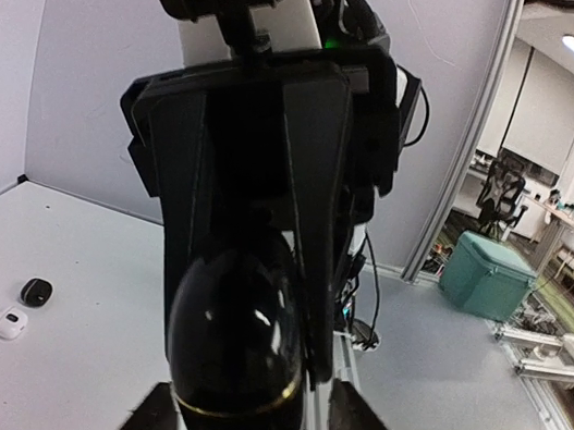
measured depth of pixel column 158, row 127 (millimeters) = 104
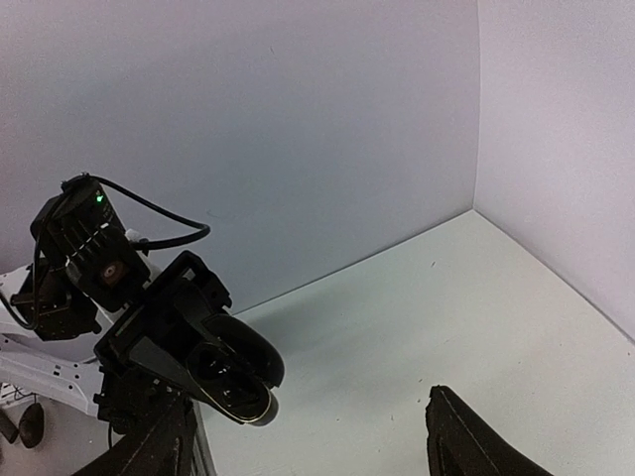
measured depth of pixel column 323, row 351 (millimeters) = 556
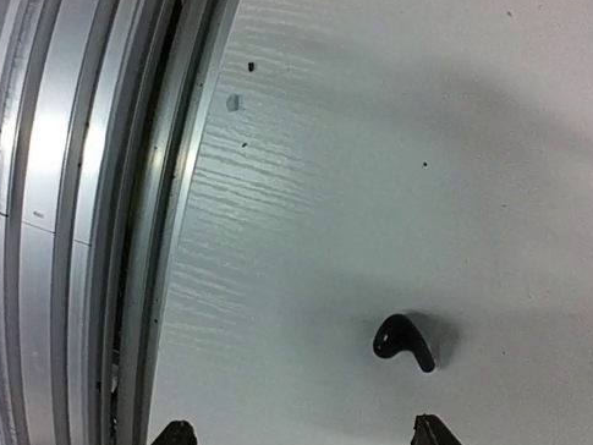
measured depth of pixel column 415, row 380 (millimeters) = 163
